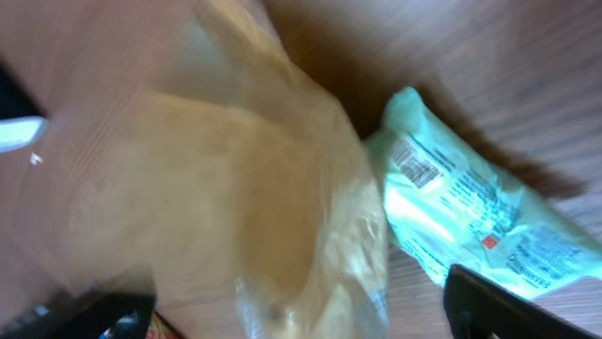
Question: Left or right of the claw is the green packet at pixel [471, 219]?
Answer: right

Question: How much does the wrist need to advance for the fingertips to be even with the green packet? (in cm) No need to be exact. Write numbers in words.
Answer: six centimetres

